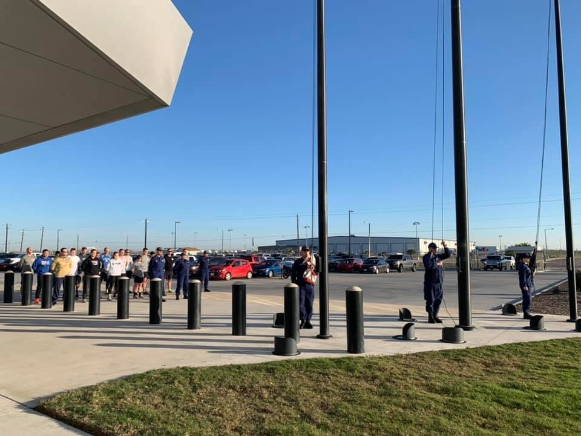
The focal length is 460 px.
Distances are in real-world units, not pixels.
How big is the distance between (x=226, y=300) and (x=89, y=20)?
36.3 ft

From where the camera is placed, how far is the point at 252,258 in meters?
38.1

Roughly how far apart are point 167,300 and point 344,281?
1315cm

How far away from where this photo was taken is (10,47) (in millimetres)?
5566

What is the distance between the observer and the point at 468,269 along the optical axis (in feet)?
28.3

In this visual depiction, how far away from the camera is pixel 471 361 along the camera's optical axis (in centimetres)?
636

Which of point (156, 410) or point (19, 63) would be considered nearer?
point (156, 410)

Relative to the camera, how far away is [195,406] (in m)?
4.54

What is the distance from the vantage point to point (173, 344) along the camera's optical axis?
7645mm

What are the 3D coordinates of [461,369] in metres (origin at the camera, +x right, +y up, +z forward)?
(2.22, -1.97, 5.93)

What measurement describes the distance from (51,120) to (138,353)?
4.61 meters

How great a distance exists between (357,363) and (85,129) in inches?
260

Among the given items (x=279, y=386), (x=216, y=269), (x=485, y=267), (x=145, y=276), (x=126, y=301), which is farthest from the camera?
(x=485, y=267)

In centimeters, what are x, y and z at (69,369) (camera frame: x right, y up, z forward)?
(-295, -202, 610)

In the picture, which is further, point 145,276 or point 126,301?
point 145,276

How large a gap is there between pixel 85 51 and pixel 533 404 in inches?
250

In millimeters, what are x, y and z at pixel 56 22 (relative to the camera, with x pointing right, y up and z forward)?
(-2479, 2068, 4832)

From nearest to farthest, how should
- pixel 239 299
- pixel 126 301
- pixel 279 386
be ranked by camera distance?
pixel 279 386 → pixel 239 299 → pixel 126 301

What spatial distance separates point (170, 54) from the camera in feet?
22.3

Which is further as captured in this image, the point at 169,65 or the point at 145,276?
the point at 145,276

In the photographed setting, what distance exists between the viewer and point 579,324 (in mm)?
8867

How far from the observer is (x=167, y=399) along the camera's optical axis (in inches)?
185

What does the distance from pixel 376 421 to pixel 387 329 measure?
529 centimetres
